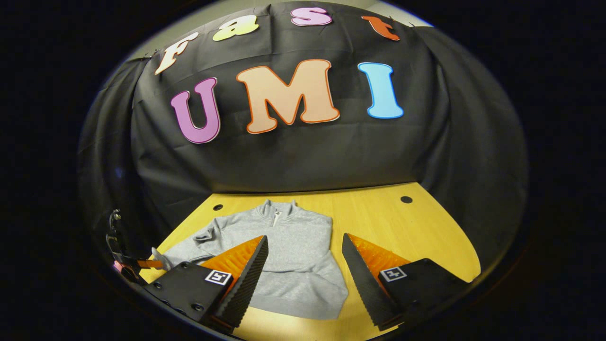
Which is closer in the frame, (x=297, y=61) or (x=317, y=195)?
(x=297, y=61)

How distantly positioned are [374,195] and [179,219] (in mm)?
1041

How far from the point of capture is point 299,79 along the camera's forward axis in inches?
18.48

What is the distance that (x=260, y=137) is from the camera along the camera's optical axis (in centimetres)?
56.8

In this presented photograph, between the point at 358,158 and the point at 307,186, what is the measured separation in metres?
0.26

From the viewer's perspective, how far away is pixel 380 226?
1.385ft

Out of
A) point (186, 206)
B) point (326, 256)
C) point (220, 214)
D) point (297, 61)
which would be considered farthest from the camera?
point (186, 206)

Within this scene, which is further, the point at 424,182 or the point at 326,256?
the point at 424,182

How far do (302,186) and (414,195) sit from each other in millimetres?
515

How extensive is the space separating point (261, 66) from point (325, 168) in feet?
1.80

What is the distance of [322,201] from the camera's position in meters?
0.60

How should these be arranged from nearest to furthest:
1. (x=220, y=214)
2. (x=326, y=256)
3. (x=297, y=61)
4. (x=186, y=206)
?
1. (x=326, y=256)
2. (x=297, y=61)
3. (x=220, y=214)
4. (x=186, y=206)

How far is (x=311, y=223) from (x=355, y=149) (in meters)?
0.37

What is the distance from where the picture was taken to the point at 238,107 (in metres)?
0.51

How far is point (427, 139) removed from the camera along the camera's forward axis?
1.757 ft

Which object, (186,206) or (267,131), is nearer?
(267,131)

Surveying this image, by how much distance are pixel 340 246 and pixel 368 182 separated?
37.5 centimetres

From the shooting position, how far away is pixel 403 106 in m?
0.49

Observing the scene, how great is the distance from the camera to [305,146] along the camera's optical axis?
588 mm

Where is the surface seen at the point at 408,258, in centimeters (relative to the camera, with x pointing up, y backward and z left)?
(-26.1, -27.6, -28.7)

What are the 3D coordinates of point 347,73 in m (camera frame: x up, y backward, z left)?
(0.458, -0.456, -0.177)

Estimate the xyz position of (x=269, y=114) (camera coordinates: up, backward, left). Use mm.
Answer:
(258, -527, 130)

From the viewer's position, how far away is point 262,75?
0.45 meters
